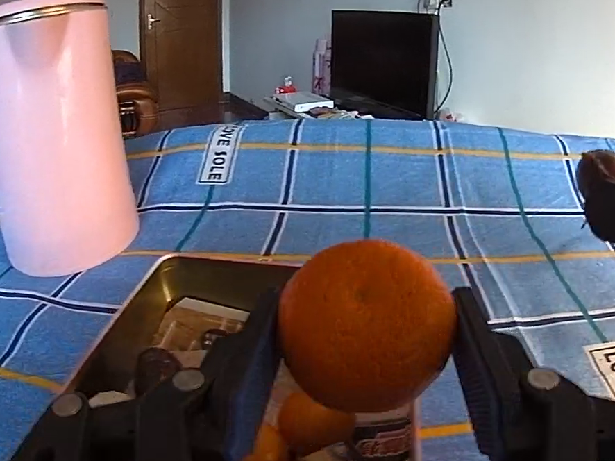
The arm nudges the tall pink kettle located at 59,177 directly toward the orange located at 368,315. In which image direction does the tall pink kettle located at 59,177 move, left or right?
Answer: right
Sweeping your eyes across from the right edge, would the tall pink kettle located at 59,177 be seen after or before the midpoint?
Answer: after
